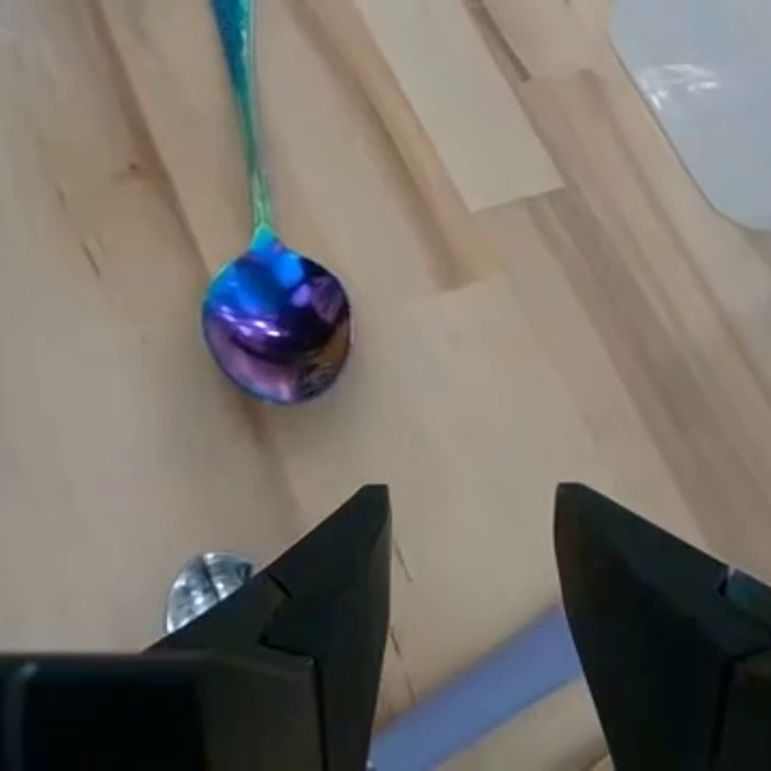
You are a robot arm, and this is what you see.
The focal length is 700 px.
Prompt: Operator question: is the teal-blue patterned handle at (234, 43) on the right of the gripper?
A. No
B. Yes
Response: A

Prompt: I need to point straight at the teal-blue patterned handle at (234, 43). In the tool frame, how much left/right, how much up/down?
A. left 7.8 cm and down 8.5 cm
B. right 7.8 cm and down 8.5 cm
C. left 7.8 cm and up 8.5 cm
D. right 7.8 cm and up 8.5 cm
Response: C

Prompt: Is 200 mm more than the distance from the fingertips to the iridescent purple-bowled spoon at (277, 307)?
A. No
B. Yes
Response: B

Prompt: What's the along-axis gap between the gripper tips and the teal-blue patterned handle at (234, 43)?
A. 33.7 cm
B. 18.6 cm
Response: B

